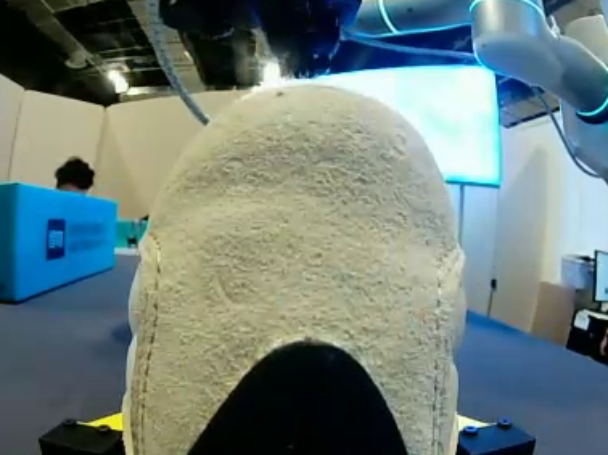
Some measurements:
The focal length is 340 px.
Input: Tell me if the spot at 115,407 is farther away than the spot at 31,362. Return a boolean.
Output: False
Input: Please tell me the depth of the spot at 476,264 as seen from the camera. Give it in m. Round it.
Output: About 2.3 metres
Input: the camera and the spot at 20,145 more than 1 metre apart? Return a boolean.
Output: True
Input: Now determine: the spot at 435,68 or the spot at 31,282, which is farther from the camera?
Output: The spot at 435,68
